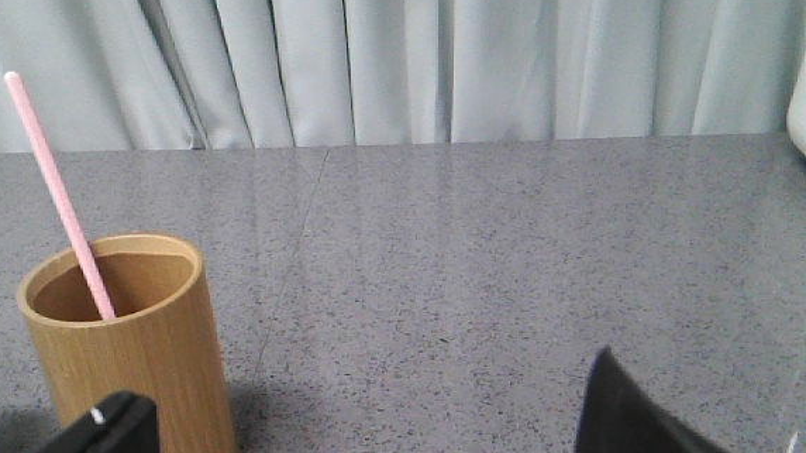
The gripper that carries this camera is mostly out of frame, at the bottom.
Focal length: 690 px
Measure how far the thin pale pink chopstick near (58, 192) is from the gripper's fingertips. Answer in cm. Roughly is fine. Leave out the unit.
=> 28
